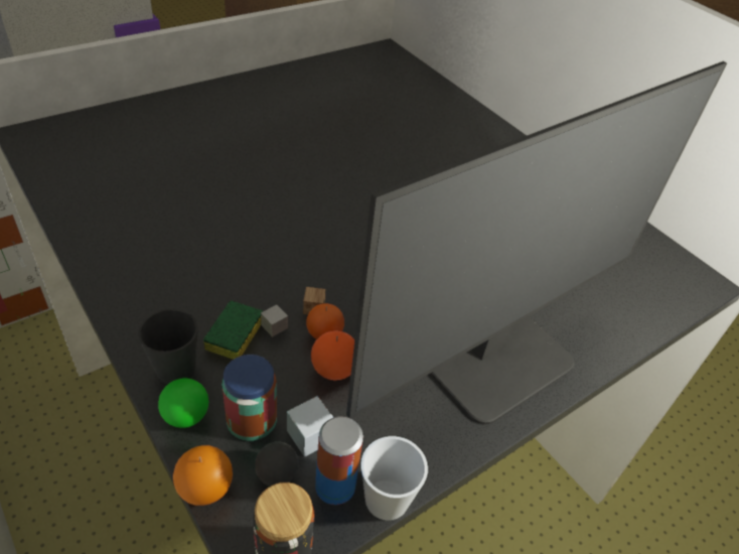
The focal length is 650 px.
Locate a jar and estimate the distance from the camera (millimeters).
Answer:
(283, 529), 702 millimeters

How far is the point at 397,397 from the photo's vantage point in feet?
3.224

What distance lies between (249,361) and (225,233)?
404 mm

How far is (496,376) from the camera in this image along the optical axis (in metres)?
1.014

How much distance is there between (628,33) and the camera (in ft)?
4.026

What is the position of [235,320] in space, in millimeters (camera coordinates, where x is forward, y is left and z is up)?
(1027, 212, -69)

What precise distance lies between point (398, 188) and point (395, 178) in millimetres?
776

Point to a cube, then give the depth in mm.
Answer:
(313, 298), 1066 mm

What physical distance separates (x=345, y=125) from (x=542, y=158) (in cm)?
84.0

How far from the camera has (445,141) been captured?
148.9 cm

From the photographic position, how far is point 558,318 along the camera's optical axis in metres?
1.126

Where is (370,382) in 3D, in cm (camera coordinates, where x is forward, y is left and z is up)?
(81.8, -0.1, -13.2)

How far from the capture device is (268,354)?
3.342 ft

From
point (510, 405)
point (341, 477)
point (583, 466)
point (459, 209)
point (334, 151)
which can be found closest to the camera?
point (459, 209)

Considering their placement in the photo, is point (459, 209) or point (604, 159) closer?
point (459, 209)

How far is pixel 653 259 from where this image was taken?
1.261 m

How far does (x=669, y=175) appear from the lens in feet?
3.267

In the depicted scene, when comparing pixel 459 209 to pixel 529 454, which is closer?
pixel 459 209

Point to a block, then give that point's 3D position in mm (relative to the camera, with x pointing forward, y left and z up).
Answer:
(307, 424), at (880, 84, -199)

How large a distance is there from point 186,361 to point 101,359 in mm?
1190
